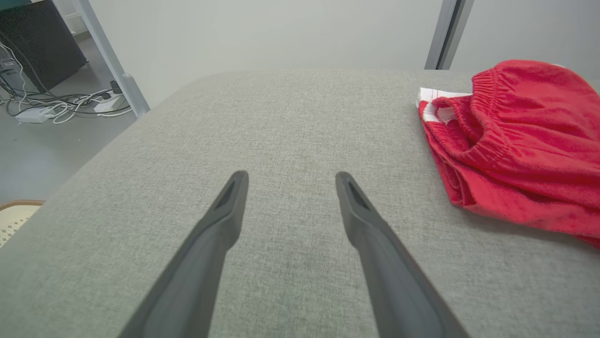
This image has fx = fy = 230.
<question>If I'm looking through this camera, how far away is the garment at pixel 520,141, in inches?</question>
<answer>Around 5.8 in.</answer>
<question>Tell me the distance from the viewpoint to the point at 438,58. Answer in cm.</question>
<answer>Around 58.8 cm.</answer>
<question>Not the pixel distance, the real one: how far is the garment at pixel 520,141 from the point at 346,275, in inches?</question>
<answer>Around 5.7 in.</answer>
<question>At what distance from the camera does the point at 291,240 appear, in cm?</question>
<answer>Around 15.5 cm.</answer>
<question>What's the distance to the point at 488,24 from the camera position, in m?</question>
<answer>Around 0.514 m.</answer>
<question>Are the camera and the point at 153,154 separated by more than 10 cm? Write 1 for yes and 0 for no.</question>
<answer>1</answer>
